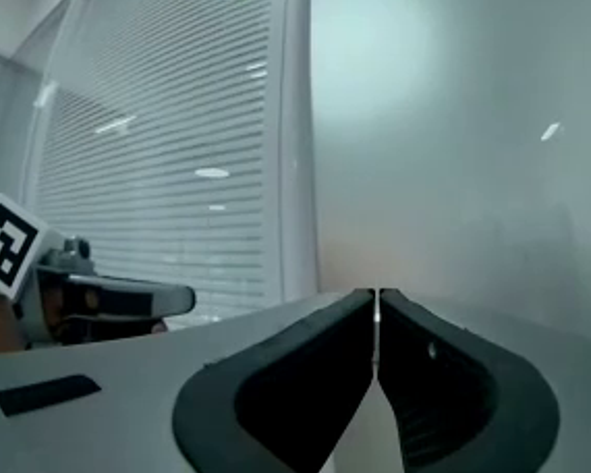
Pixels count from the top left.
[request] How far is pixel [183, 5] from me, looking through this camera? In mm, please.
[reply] 661 mm.
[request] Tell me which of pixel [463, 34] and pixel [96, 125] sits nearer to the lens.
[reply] Pixel [463, 34].
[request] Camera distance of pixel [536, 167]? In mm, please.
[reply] 347 mm.
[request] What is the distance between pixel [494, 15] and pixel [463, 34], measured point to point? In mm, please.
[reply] 65 mm.
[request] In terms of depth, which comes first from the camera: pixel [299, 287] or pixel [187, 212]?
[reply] Pixel [299, 287].
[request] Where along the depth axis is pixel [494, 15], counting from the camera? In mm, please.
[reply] 349 mm.
